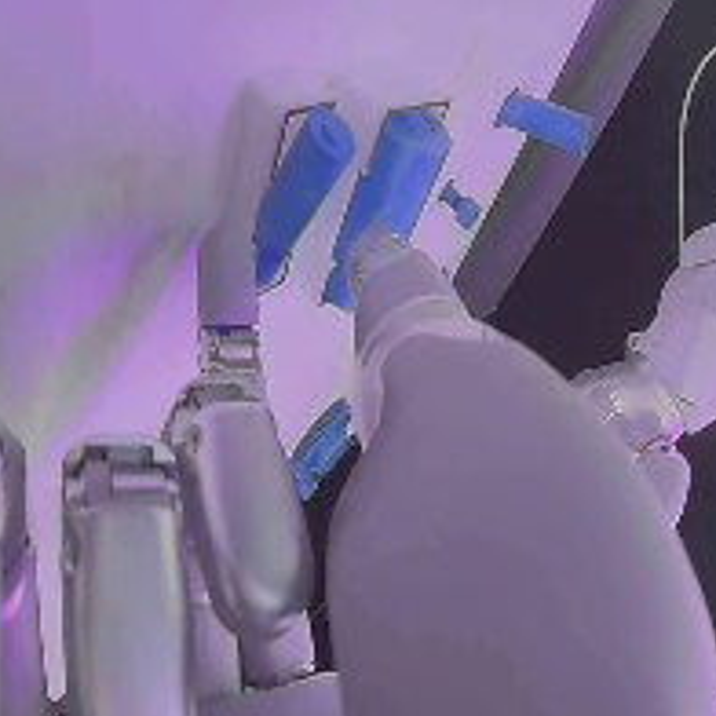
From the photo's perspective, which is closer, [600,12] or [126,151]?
[126,151]

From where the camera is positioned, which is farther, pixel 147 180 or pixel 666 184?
pixel 666 184

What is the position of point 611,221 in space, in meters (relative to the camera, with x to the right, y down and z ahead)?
(0.395, -0.173, 0.711)

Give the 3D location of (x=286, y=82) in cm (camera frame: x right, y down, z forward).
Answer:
(-1.8, -5.9, 12.3)

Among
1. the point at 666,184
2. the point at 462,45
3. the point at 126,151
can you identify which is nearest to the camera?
the point at 126,151

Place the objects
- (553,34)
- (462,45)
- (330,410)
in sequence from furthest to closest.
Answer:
(330,410) → (553,34) → (462,45)

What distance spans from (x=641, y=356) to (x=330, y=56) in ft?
1.051

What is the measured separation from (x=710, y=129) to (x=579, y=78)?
392mm

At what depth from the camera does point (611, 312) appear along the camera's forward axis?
747 millimetres

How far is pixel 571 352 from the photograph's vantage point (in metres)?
0.804

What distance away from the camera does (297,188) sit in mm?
120

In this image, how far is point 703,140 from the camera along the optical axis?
0.599 meters

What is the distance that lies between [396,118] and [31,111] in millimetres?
98

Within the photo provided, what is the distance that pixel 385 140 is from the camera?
0.141 metres

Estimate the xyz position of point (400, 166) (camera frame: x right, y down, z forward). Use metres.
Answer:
(0.013, -0.046, 0.144)

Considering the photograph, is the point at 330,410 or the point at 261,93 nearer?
the point at 261,93

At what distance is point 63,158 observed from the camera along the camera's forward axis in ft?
0.277

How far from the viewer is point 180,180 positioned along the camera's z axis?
0.115 m

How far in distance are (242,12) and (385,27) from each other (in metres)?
0.057

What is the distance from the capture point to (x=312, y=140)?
0.115 meters

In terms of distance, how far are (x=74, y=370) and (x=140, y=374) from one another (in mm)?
27

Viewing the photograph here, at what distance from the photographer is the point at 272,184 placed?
0.124 metres
